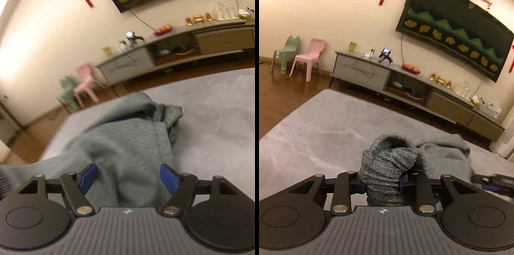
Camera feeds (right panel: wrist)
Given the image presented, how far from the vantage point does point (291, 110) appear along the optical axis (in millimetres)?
1112

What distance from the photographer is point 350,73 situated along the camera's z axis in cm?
151.1

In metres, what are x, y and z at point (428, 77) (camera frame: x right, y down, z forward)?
(0.535, -0.643, 1.740)

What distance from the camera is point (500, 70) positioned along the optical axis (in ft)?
4.499

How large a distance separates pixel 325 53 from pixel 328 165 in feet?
6.545

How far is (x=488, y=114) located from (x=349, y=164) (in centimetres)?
205.5

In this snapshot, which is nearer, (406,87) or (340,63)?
(340,63)

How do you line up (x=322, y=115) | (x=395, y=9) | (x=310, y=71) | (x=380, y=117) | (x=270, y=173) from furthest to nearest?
(x=310, y=71), (x=395, y=9), (x=380, y=117), (x=322, y=115), (x=270, y=173)

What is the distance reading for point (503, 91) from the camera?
160.1 cm

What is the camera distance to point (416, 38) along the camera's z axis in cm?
143.9

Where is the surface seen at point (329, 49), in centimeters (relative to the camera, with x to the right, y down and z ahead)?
(-77.6, -108.7, 171.9)

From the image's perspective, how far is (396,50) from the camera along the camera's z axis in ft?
5.338

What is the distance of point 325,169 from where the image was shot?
0.268 metres

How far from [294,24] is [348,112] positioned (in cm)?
228.5

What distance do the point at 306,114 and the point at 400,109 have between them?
4.611 feet

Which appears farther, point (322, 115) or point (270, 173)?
point (322, 115)

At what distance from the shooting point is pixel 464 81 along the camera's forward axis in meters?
1.592

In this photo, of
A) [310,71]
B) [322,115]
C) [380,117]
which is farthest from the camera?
[310,71]

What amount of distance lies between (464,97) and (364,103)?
60.75 inches

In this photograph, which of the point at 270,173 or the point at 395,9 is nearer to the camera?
the point at 270,173

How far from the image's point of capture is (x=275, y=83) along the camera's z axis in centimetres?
137.4

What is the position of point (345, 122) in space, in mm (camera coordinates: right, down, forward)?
(-121, -16, 420)

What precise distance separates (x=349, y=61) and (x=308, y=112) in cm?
125.5
